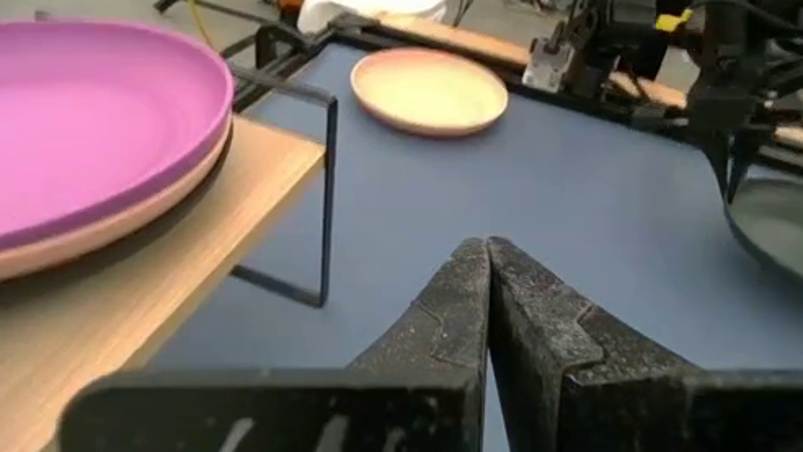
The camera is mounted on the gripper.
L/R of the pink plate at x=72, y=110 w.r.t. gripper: left
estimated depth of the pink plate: 0.27m
